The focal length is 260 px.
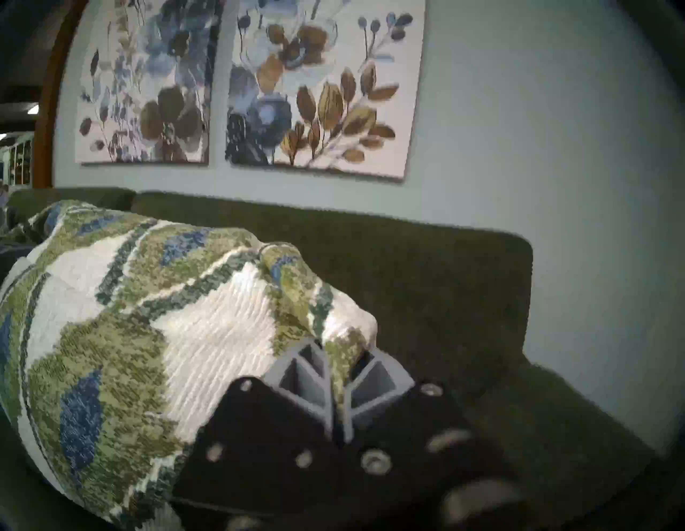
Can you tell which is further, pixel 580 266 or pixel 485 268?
pixel 580 266

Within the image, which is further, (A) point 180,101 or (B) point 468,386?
(A) point 180,101

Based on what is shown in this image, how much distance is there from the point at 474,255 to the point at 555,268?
22.18 inches

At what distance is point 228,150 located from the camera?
0.869m

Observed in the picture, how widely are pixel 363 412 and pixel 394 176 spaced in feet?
2.670

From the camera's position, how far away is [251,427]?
0.060 meters

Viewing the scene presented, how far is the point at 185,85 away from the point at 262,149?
1.299 feet

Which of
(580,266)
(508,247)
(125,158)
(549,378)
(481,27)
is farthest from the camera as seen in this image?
(125,158)

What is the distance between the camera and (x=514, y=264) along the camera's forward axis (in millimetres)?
508

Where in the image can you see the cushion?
(148, 333)

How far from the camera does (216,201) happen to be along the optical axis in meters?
0.607

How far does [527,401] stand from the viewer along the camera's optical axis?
316 mm

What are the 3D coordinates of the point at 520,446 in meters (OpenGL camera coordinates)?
(0.227, -0.228, -0.268)

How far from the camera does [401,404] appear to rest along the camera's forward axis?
0.070 meters

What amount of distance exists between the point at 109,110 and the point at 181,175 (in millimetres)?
490

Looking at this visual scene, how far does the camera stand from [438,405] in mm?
68

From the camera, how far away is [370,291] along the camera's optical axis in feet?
1.656

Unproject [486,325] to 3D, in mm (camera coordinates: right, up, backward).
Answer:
(283, -118, -475)
